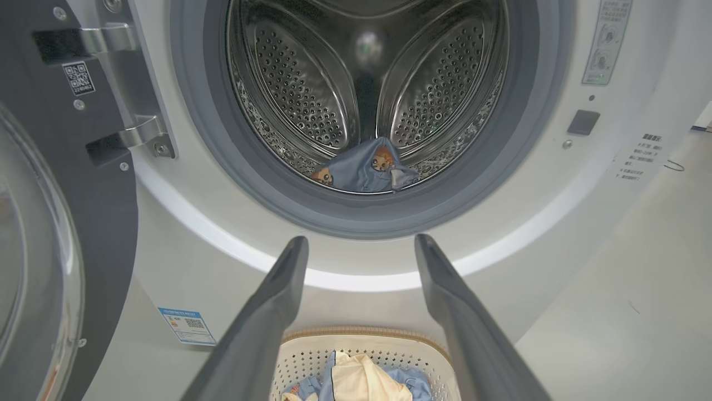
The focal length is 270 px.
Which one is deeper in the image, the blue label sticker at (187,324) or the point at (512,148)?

the blue label sticker at (187,324)

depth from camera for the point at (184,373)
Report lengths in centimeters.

approximately 41.6 centimeters

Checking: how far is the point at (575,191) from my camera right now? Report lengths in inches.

approximately 10.5 inches

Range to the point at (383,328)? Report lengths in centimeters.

approximately 37.6 centimeters

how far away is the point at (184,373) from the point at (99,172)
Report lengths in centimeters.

approximately 38.6 centimeters

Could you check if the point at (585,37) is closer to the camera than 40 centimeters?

yes

